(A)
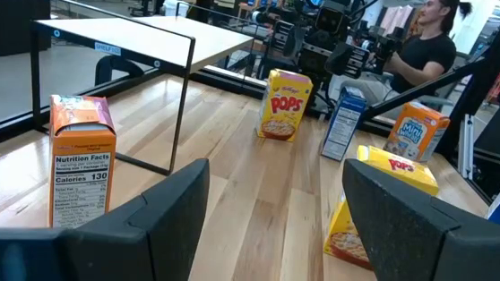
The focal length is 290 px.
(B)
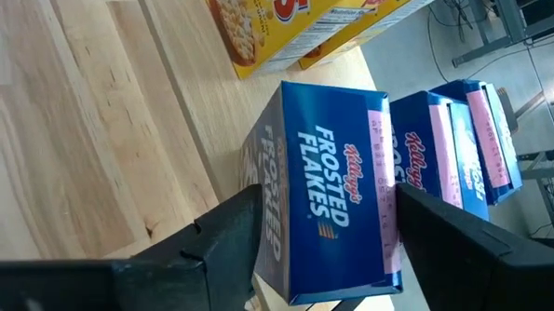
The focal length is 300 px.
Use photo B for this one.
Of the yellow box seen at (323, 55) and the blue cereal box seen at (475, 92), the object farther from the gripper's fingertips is the yellow box.
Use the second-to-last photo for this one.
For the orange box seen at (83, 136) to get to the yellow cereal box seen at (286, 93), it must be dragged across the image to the right.
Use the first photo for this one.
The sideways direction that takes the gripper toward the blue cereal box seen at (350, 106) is right.
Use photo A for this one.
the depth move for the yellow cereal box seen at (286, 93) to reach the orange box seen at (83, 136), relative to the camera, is closer
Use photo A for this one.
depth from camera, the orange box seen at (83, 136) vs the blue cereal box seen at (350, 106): closer
